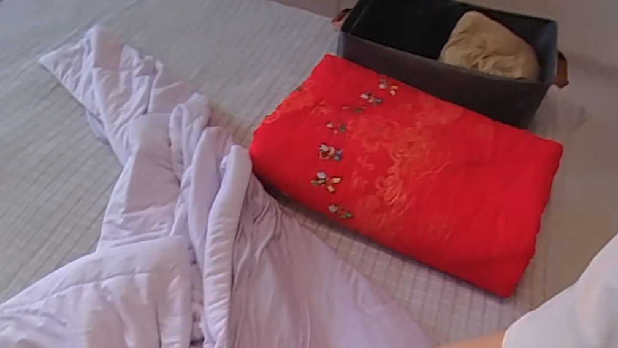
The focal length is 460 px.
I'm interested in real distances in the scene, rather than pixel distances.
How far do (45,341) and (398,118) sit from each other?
73.3cm

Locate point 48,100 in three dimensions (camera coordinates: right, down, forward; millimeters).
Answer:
(-605, -172, 1074)

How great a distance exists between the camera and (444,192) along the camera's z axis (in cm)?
83.8

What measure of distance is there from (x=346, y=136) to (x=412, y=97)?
0.723 ft

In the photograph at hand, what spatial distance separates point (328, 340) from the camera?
29.28 inches

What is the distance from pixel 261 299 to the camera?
75.8 centimetres

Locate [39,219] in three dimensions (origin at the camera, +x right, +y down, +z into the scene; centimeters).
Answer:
(-50.4, 8.4, 86.4)

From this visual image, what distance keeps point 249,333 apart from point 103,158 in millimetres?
506

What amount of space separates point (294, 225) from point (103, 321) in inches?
14.43

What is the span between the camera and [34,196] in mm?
892

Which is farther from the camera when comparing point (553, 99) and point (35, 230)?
point (553, 99)

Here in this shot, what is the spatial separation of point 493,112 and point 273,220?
1.804 feet

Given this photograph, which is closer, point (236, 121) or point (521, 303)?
point (521, 303)

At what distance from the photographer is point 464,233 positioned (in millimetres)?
812

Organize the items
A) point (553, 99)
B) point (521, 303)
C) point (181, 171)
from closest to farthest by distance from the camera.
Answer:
1. point (521, 303)
2. point (181, 171)
3. point (553, 99)

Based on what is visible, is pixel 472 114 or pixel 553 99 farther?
pixel 553 99

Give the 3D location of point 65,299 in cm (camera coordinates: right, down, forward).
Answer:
(-37.4, 19.4, 71.0)

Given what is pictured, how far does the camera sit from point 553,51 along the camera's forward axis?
3.529 ft

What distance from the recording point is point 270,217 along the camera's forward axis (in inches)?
33.19

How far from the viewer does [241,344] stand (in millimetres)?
707

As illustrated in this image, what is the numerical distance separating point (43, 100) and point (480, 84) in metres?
0.99

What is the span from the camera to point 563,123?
1.22m

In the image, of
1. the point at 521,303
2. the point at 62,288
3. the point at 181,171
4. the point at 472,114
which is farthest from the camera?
the point at 472,114
